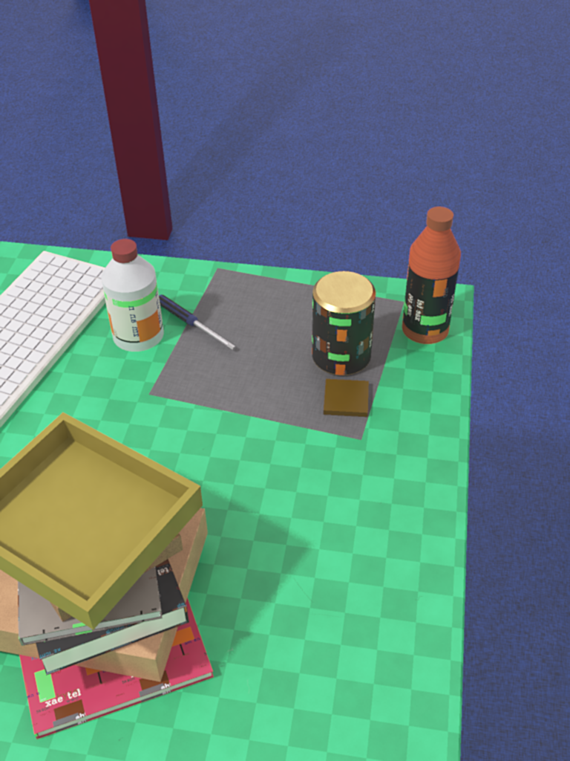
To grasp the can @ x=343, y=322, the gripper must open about 7.1 centimetres.
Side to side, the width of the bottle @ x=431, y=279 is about 5.9 centimetres.
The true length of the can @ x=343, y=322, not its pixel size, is 12.5 centimetres.
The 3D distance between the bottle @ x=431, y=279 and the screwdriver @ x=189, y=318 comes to 31.5 centimetres.
